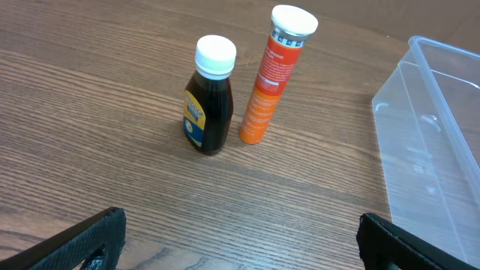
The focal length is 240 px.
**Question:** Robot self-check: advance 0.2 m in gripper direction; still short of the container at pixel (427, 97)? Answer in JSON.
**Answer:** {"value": false}

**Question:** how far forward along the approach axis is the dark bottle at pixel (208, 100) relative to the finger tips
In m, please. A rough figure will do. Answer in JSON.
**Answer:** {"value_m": 0.12}

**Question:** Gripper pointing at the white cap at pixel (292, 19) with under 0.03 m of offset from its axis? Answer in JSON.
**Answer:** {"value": false}

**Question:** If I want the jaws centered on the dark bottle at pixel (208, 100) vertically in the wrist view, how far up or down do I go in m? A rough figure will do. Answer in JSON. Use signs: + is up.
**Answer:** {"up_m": 0.01}

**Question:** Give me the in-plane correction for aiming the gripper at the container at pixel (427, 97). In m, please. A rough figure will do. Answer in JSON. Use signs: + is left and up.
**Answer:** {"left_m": -0.19, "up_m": 0.00}

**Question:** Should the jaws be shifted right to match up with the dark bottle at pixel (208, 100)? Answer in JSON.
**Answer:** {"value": false}

